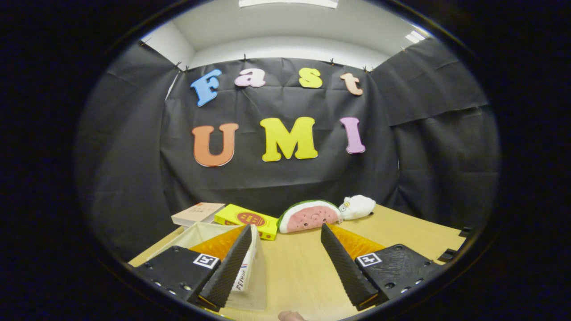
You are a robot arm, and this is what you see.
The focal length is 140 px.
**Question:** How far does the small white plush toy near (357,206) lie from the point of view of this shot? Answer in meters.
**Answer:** around 0.604 meters

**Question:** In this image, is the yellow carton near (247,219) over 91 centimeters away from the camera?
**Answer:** no

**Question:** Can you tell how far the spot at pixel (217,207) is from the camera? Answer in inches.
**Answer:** around 24.4 inches

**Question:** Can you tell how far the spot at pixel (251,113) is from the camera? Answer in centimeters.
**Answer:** around 91.4 centimeters

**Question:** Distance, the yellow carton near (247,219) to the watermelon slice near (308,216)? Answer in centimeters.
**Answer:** around 25.8 centimeters

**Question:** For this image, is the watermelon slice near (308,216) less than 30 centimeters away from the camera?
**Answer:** no

